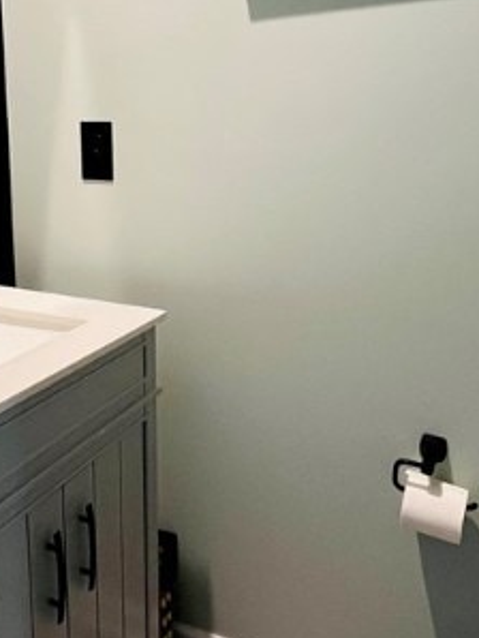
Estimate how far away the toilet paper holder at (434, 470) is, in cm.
122.5
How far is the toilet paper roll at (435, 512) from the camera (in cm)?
116.8
